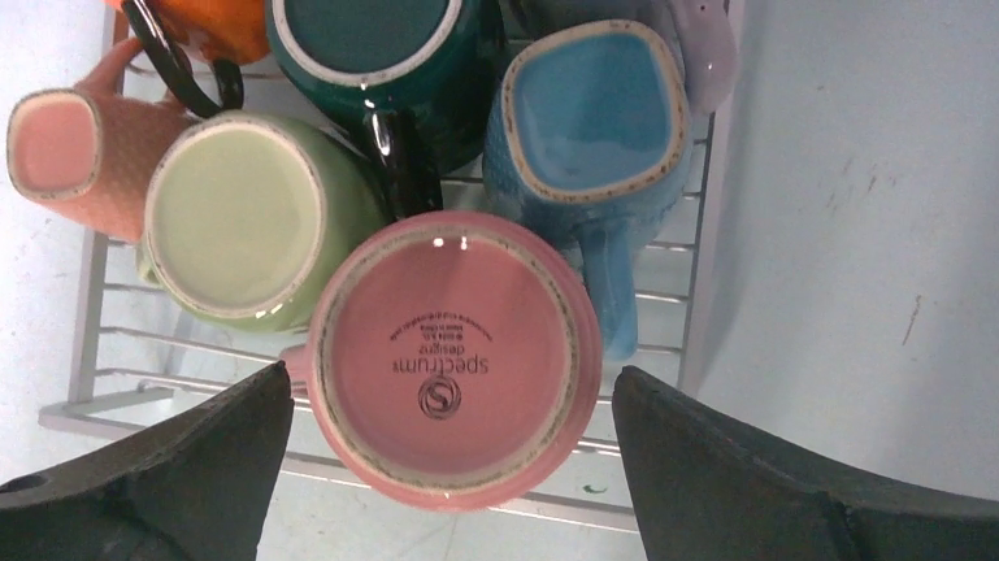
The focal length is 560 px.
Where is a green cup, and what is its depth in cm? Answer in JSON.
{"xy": [266, 208], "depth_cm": 19.7}
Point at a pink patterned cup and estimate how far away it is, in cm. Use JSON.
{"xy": [90, 137], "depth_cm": 20.9}
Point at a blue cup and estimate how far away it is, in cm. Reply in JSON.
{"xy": [587, 149], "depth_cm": 16.2}
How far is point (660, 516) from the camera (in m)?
0.114
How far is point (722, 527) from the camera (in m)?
0.089
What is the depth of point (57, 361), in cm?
37.0
